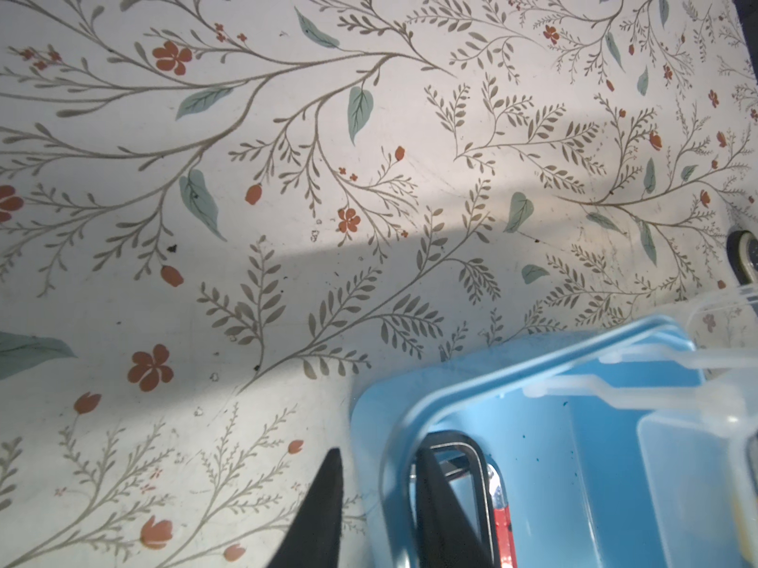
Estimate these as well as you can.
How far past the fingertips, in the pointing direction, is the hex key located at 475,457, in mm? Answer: 44 mm
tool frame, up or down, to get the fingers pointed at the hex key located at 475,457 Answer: down
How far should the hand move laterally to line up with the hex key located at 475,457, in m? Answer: right by 0.050 m
